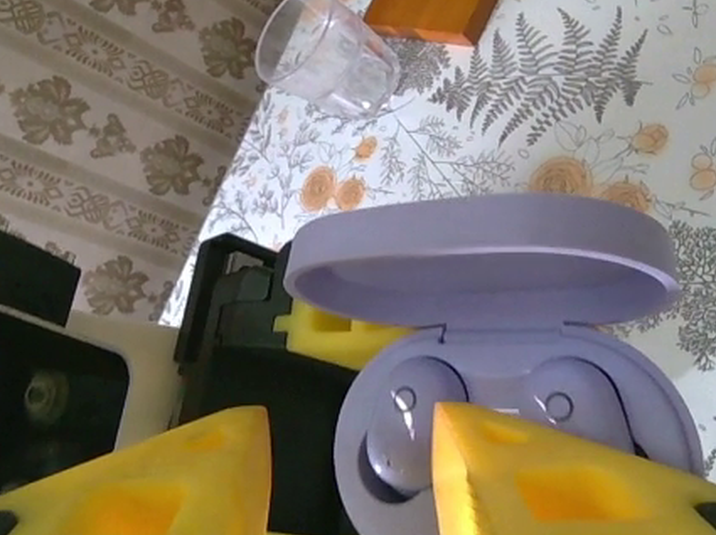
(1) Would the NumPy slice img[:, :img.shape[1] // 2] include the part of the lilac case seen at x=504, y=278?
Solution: no
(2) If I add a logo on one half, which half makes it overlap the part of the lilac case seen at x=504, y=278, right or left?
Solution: right
